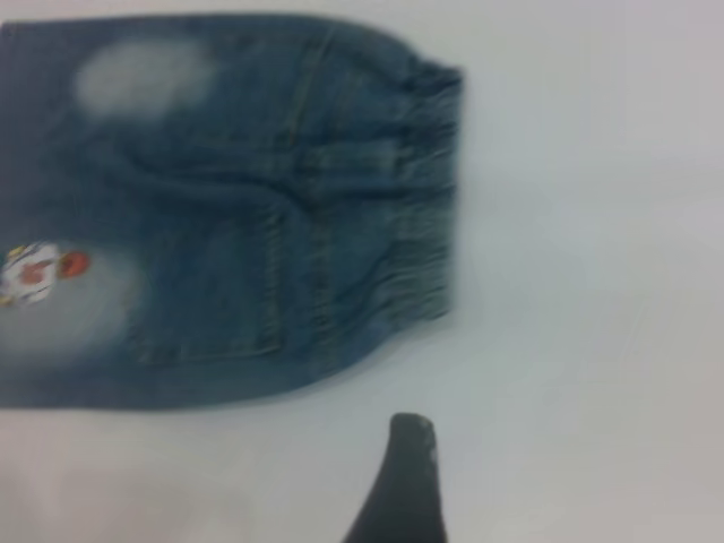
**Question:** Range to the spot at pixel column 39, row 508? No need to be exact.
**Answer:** about 49 cm

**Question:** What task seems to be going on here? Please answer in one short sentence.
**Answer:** A gripper seems to be handling or folding a piece of clothing laid out on a flat surface.

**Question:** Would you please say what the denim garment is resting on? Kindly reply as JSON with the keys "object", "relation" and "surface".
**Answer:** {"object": "denim garment", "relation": "on", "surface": "white surface"}

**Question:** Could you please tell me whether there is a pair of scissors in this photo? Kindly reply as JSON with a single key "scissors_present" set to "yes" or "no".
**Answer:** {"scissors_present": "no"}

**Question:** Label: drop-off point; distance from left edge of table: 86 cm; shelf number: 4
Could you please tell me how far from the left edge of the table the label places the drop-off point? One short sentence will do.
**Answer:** The label places the drop-off point 86 cm from the left edge of the table.

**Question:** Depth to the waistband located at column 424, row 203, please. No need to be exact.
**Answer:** about 51 cm

